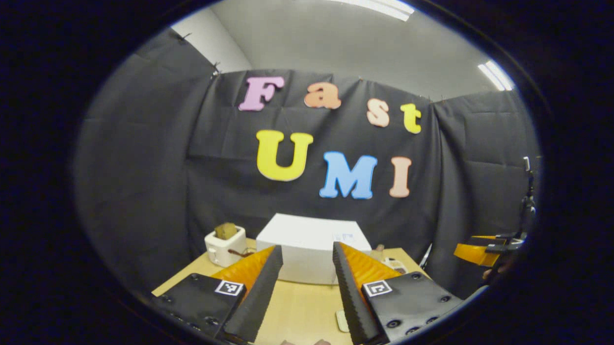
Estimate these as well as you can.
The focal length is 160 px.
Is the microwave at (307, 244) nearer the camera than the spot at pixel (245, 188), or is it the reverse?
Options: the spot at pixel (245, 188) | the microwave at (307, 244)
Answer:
the microwave at (307, 244)
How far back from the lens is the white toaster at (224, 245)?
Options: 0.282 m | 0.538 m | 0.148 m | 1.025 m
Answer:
0.538 m
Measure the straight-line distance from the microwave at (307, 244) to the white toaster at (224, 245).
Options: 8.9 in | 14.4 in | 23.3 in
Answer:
14.4 in
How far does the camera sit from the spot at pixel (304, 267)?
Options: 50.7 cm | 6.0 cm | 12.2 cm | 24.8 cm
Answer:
50.7 cm
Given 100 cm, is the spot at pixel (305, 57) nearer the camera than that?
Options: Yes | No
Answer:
No
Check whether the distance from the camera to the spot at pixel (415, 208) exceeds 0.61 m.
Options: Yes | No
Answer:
Yes
